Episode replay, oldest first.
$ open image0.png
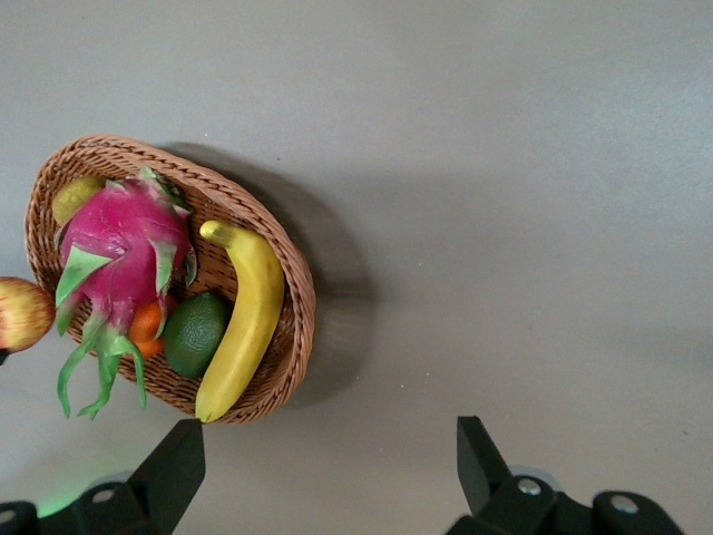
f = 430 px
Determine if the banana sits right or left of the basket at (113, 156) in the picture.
right
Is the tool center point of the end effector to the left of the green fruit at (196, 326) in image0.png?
no
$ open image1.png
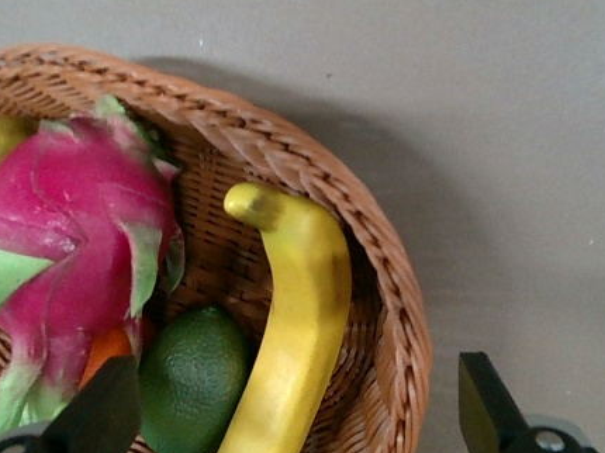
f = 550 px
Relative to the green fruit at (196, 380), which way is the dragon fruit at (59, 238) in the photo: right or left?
left
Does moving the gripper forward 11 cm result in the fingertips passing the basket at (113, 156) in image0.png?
no
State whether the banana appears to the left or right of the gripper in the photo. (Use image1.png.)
left
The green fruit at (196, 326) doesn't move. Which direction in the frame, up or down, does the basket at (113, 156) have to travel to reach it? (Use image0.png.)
down
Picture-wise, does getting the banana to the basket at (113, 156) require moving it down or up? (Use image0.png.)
up
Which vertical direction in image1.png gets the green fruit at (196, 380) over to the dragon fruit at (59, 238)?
up
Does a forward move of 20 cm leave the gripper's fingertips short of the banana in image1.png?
no
